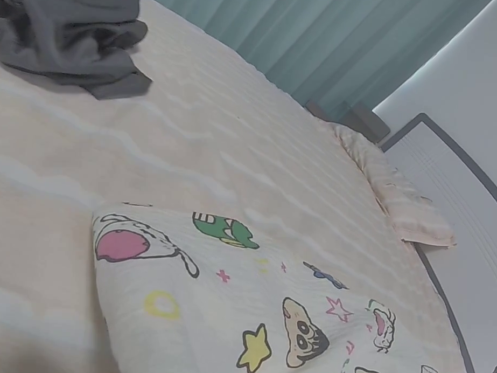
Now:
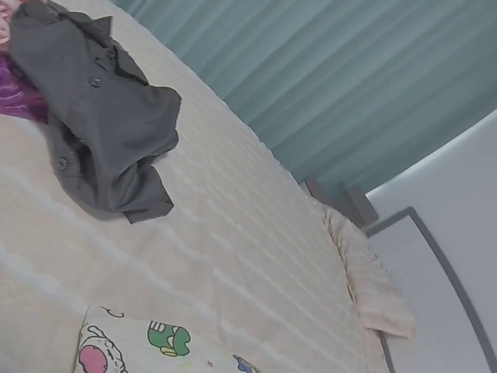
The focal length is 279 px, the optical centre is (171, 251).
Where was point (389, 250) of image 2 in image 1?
[409, 161]
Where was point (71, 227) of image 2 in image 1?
[10, 96]
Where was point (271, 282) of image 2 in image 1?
[296, 178]
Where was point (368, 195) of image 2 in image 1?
[375, 110]
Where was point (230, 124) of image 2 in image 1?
[212, 45]
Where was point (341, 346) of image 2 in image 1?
[386, 255]
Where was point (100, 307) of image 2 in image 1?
[53, 173]
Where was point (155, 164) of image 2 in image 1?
[125, 56]
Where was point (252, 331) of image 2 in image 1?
[288, 223]
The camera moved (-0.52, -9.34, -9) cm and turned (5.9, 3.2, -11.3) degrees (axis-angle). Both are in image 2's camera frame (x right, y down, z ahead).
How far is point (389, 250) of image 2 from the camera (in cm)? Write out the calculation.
In image 1: (409, 161)
Lens distortion: too large to triangulate
Depth ≈ 126.9 cm
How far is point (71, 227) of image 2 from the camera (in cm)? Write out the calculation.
In image 1: (10, 96)
Lens distortion: too large to triangulate
Depth ≈ 26.6 cm
